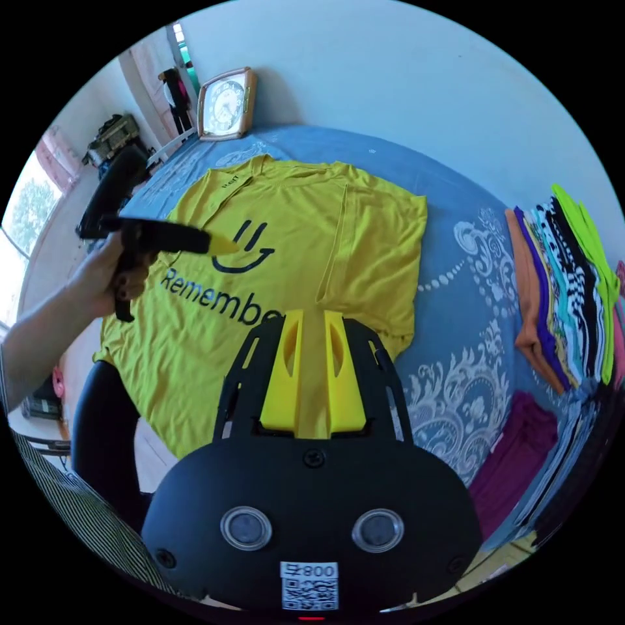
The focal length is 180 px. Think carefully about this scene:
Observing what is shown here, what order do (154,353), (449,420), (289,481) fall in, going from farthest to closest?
1. (154,353)
2. (449,420)
3. (289,481)

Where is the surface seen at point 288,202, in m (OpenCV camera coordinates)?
(-0.077, -0.331, 0.466)

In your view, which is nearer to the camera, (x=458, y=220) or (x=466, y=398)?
(x=466, y=398)

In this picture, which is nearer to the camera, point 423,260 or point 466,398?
point 466,398

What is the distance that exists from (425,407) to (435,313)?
0.20 metres

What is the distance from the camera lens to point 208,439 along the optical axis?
0.29 meters

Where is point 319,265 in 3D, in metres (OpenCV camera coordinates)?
(0.010, -0.116, 0.399)

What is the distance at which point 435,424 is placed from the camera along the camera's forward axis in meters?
0.28

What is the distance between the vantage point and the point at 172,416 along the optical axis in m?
0.30

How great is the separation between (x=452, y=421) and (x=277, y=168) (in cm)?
90.5

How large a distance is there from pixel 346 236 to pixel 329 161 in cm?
38.9

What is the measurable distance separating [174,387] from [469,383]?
657 mm

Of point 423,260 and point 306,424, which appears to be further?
point 423,260

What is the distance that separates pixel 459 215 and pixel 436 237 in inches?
7.09

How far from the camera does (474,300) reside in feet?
1.16

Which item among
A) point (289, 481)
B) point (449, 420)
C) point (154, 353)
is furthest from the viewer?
point (154, 353)

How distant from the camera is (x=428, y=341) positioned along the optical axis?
0.33 m

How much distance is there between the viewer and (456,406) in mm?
288

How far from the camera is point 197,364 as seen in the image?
339 mm

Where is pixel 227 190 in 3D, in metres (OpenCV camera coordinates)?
(-0.309, -0.449, 0.512)

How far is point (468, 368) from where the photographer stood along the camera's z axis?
30.7 cm

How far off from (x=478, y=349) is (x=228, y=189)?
2.906ft

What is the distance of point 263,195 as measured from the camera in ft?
1.59
